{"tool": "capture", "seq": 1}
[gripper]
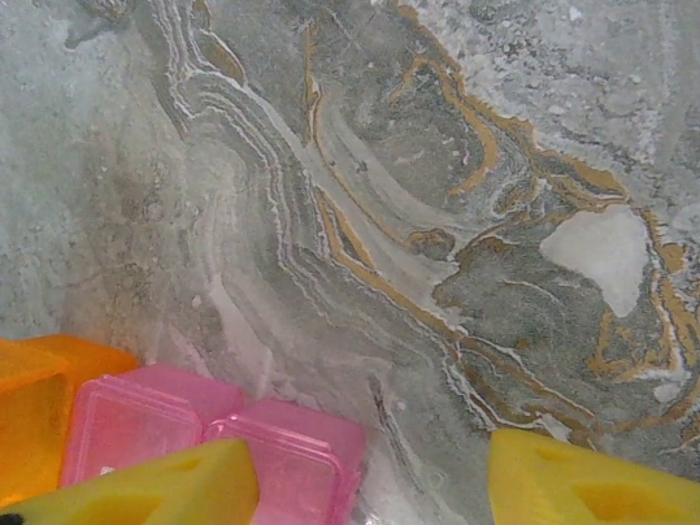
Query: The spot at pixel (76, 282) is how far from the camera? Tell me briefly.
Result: About 5.1 in from the camera.
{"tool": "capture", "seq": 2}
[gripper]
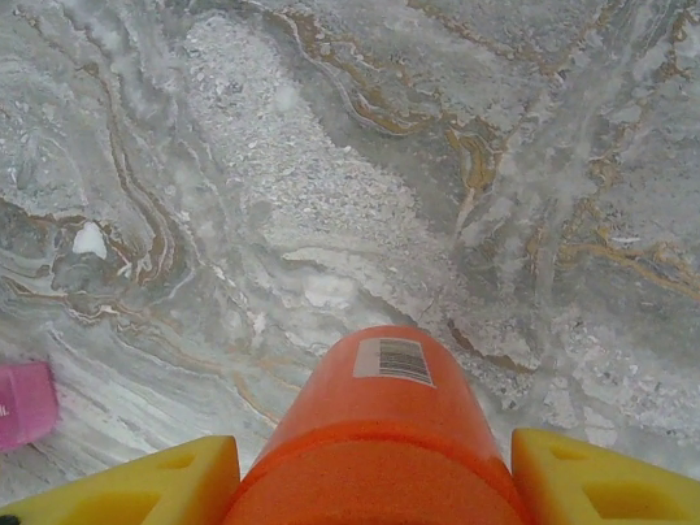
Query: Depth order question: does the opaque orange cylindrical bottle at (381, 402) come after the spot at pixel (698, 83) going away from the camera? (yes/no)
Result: No
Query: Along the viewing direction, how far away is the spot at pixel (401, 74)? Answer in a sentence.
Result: It's about 8.8 in away.
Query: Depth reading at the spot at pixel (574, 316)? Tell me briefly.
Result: Looks like 7.9 in.
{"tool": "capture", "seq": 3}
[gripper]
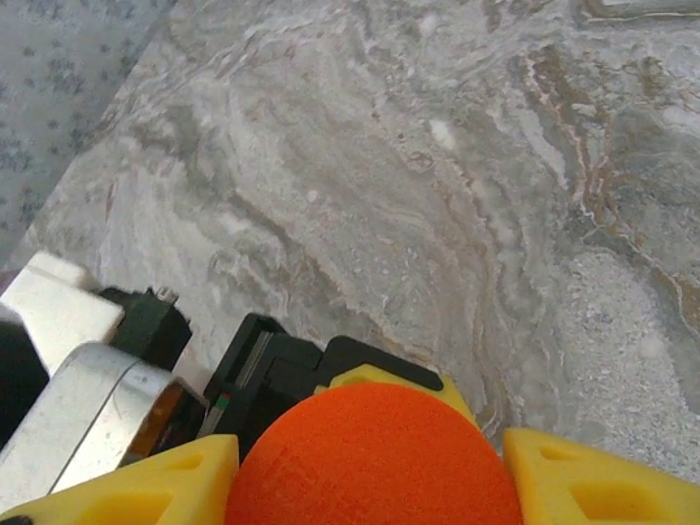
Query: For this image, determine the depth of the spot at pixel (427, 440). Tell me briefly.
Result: About 3.2 in.
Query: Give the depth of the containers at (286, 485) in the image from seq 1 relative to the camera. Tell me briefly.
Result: About 3.8 in from the camera.
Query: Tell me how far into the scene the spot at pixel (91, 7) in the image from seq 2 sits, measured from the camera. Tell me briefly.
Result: Roughly 10.7 in.
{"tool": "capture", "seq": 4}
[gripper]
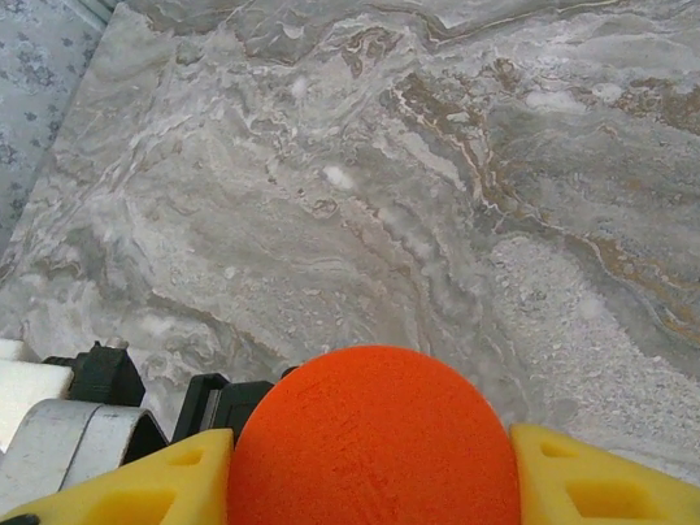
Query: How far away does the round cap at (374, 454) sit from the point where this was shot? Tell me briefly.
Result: 3.1 in.
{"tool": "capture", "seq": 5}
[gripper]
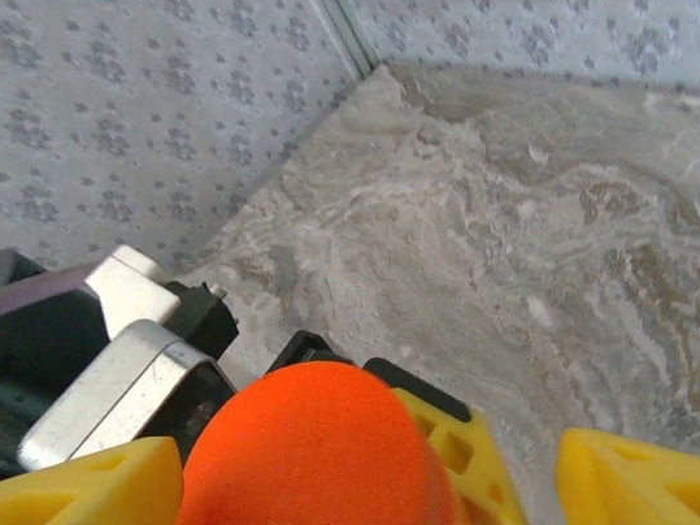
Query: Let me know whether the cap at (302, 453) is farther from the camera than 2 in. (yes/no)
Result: Yes
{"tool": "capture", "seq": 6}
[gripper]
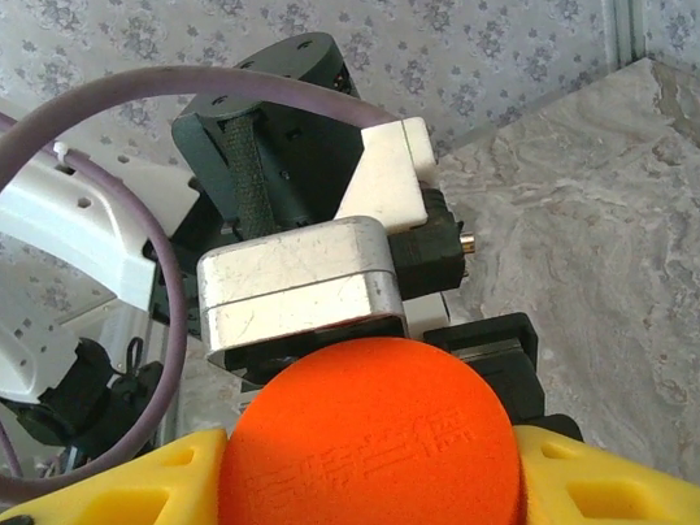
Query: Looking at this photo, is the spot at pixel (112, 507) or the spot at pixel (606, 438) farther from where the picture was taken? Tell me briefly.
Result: the spot at pixel (606, 438)
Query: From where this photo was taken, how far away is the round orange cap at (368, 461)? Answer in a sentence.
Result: It's about 3.1 in away.
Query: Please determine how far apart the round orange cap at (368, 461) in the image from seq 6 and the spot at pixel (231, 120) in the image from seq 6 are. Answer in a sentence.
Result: The distance is about 5.0 in.
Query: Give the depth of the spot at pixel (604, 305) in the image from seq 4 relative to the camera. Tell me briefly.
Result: Maybe 10.4 in.
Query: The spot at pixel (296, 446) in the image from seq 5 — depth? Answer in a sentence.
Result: It's 3.6 in away.
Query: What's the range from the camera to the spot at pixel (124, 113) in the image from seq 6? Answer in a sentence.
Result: I'd estimate 25.8 in.
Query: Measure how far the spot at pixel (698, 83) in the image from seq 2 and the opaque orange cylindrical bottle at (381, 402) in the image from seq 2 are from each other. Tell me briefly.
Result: Looks like 7.5 in.
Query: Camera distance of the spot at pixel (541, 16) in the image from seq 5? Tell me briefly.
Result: Depth: 20.2 in.
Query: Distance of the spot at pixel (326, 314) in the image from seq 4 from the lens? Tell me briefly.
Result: Maybe 13.7 in.
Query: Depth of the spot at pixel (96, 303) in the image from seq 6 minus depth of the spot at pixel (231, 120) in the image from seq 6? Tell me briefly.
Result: Roughly 25.0 in.
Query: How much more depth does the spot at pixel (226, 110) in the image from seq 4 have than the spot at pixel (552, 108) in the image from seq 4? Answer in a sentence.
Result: The spot at pixel (226, 110) in the image from seq 4 is farther by 6.4 in.
